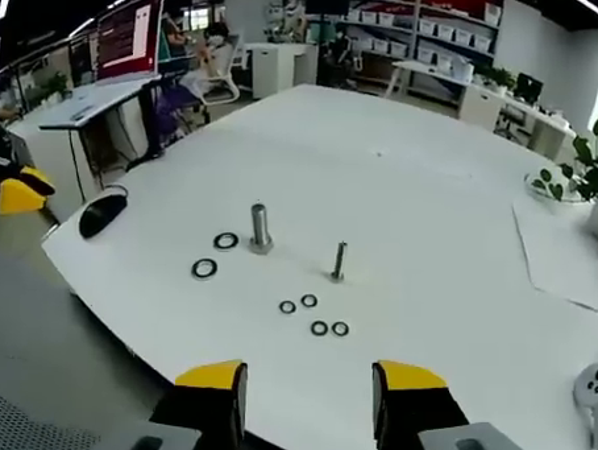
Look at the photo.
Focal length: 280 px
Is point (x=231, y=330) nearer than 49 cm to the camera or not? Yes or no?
Yes.
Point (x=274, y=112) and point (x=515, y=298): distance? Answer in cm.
80.7 cm.
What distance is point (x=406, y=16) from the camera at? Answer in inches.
149.4 in.
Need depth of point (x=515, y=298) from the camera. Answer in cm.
31.2 cm.
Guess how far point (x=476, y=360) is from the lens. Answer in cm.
24.9 cm.
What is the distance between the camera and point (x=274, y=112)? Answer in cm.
84.0 cm.
